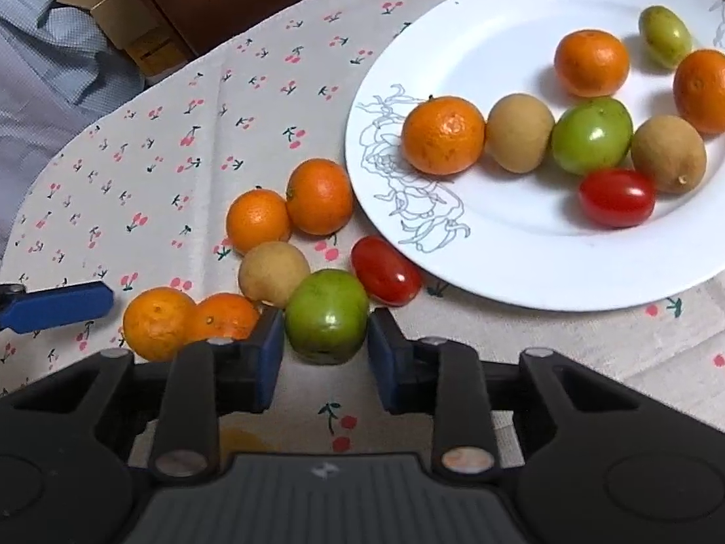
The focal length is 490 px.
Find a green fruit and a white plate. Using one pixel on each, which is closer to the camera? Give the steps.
Green fruit: at (328, 307), depth ≈ 13.7 cm
White plate: at (499, 235), depth ≈ 15.9 cm
Compare the depths: 13.7 < 15.9
Closer to the camera: green fruit
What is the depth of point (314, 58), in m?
0.30
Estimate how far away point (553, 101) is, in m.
0.19
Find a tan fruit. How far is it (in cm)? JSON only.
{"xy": [666, 150], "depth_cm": 12.8}
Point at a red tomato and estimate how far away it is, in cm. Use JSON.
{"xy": [386, 274], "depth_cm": 16.6}
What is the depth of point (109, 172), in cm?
33.9
